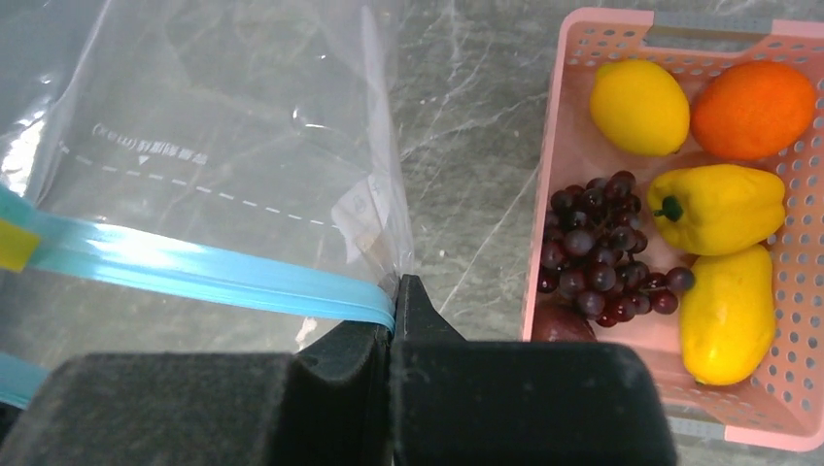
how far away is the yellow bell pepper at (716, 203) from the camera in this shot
303 millimeters
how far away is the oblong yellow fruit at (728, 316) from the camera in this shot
318 millimeters
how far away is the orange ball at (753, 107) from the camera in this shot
302 millimeters
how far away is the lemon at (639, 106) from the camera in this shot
324 millimeters
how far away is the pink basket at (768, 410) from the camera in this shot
316 millimeters
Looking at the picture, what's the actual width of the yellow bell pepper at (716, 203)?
67 millimeters
